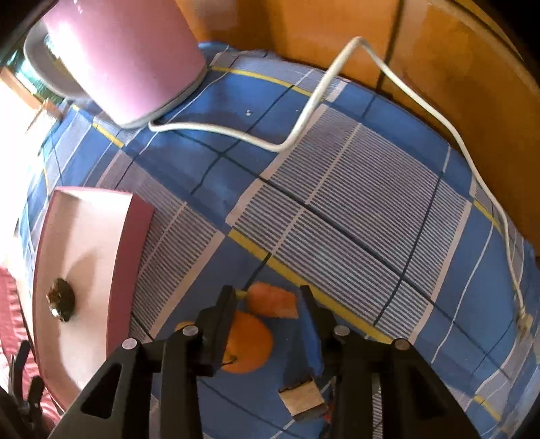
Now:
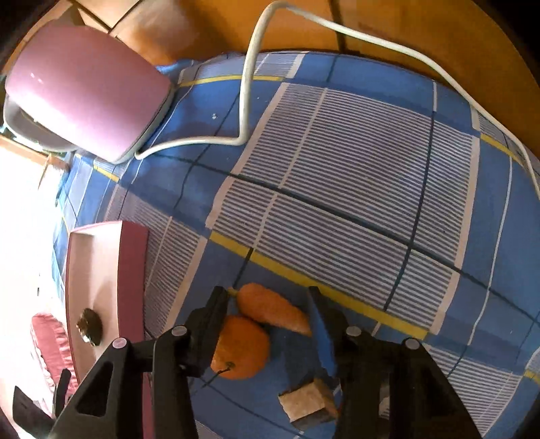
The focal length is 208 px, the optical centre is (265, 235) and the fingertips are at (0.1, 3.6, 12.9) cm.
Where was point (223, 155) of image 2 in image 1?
[253, 155]
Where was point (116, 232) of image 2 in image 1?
[120, 204]
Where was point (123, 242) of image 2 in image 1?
[129, 219]
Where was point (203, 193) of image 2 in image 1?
[226, 188]
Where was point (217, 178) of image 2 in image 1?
[245, 177]
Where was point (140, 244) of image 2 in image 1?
[144, 223]
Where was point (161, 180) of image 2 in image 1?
[178, 160]
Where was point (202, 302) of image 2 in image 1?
[212, 301]
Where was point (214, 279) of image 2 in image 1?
[225, 276]
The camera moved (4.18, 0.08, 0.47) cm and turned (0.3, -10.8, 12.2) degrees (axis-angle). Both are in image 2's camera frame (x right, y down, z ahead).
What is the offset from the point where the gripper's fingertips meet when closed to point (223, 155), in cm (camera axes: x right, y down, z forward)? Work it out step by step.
In image 1: (253, 155)
Lens distortion: small
With the camera's turn undone = (253, 155) rotated by (-0.3, 10.8, -12.2) degrees = (275, 156)
Shift in x = 275 - 223 = 52 px
Pixels from centre = 275 - 265 = 10 px
Depth = (focal length · move right - pixels from centre · move ahead) / shift = (208 · 4.18 - 10 · 0.47) / 52 = (869.44 - 4.7) / 52 = 864.74 / 52 = 16.6 cm
Right of the camera ≈ -3.6 cm
Down from the camera ≈ -6.9 cm
From the fingertips = (right, down, depth) - fingertips = (-3.6, -6.9, 16.6) - (0.1, 3.6, 12.9) = (-3.7, -10.5, 3.7) cm
Between the fingers? no
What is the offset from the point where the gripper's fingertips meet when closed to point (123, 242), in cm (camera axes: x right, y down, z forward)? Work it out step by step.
In image 1: (129, 219)
Lens distortion: too large to triangulate
Depth ≈ 14.6 cm
Right of the camera ≈ -12.0 cm
Down from the camera ≈ 0.6 cm
From the fingertips = (right, down, depth) - fingertips = (-12.0, 0.6, 14.6) - (0.1, 3.6, 12.9) = (-12.1, -3.0, 1.7) cm
Between the fingers? no
